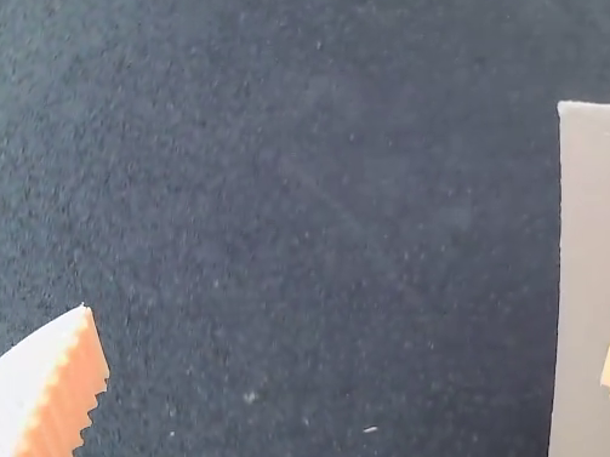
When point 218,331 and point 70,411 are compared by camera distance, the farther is point 218,331.
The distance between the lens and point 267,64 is 298 mm.
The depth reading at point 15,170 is 277 mm.
